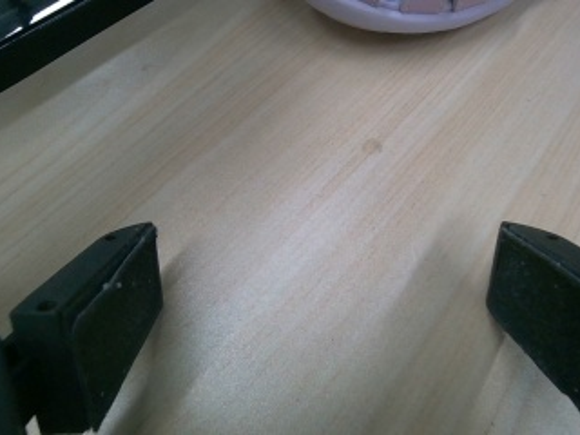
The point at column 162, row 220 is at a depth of 11.1 cm.
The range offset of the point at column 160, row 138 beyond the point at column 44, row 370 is 6.6 cm.
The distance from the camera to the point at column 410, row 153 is 12.3 cm.
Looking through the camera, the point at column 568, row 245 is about 7.3 cm away.
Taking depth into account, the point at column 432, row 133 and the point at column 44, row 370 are 11.9 cm apart.
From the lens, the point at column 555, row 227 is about 11.2 cm away.
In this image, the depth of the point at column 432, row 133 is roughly 12.7 cm.
